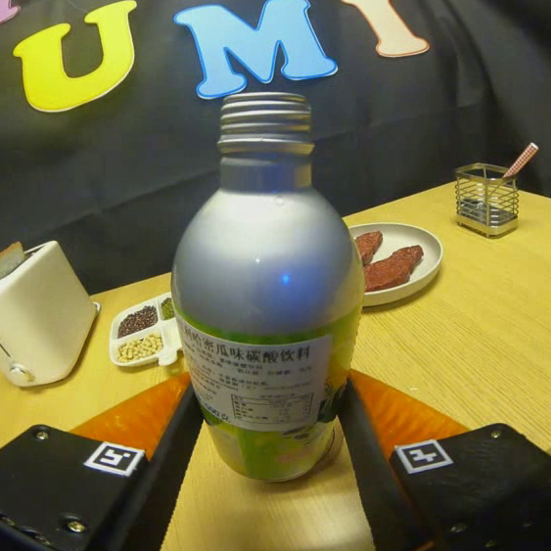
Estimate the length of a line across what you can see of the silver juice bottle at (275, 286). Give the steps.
Physical size: about 5.6 cm
Opposite edges: (172, 269), (362, 301)
Size in the image = sqrt((362 - 172)^2 + (301 - 269)^2) = 193 px
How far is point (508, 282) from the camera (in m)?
0.309
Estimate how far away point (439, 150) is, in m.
0.766
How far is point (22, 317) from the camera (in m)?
0.272
